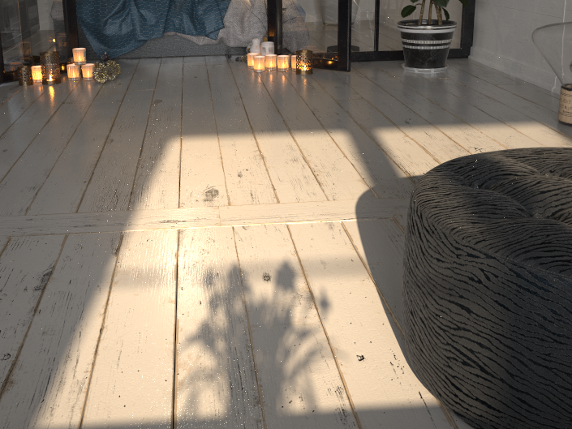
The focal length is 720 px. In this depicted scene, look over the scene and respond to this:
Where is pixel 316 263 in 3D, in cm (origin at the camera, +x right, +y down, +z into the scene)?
(7, 12, 185)

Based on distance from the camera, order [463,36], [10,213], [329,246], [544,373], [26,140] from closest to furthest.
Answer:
[544,373]
[329,246]
[10,213]
[26,140]
[463,36]

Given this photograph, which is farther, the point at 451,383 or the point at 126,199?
the point at 126,199

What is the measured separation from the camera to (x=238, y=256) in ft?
6.20

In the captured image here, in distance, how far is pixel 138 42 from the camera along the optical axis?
4.99 metres

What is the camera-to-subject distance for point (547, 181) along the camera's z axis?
1.34 metres

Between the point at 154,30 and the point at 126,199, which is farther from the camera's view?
the point at 154,30

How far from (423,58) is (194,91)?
144cm

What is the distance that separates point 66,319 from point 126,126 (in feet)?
5.77

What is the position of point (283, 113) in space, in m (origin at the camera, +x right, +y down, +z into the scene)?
(-0.01, -0.49, 3.42)

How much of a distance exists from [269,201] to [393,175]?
0.49 metres

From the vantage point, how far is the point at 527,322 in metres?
1.08

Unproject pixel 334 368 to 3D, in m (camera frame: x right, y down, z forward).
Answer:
(0.09, 0.29, 1.41)

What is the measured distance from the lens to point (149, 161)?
2.69 m

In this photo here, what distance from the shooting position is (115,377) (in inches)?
54.3

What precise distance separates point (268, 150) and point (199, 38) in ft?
8.19

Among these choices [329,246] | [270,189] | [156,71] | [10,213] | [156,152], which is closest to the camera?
[329,246]

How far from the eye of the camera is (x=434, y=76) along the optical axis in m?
4.29

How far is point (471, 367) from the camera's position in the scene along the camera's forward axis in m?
1.18

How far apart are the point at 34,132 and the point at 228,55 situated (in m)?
2.19

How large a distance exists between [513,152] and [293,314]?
23.3 inches

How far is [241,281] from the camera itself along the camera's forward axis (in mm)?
1754

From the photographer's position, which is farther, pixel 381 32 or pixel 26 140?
pixel 381 32
